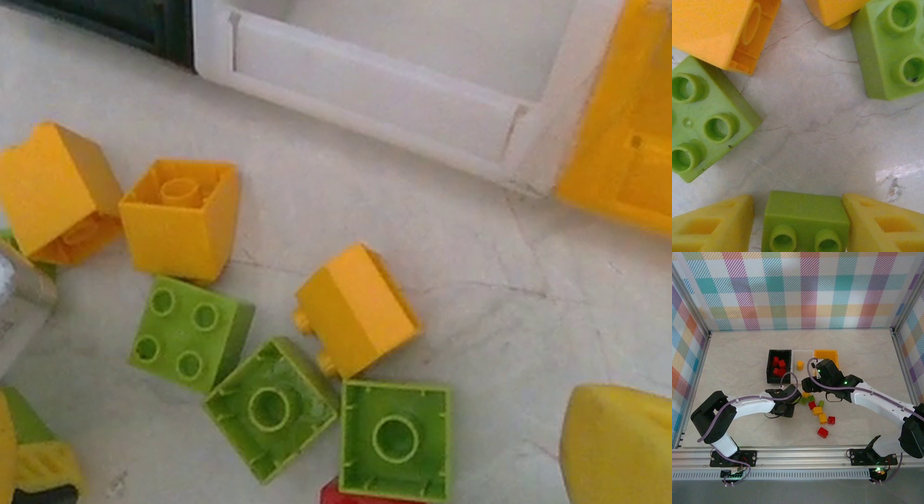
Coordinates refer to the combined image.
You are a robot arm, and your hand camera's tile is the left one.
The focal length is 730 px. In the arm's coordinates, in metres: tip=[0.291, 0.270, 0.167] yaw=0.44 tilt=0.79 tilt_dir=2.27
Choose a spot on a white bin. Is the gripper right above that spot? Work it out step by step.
White bin: pixel (378, 63)
Where the gripper would land: (401, 397)
Offset right in the image ≈ 0.002 m
Offset up in the image ≈ 0.094 m
Image right, in the arm's axes = (cos(yaw), sin(yaw)) = (cos(0.44), sin(0.44)) = (0.905, 0.426)
Image up, in the arm's axes = (-sin(yaw), cos(yaw)) = (-0.426, 0.905)
Move = offset right × image right + offset up × image up = 0.002 × (0.905, 0.426) + 0.094 × (-0.426, 0.905) = (-0.038, 0.086) m
New position = tip + move = (0.291, 0.270) + (-0.038, 0.086) = (0.253, 0.356) m
Distance to move = √((-0.038)² + 0.086²) = 0.094 m
Lined up (within 0.02 m)? 0.094 ≥ 0.02, so no
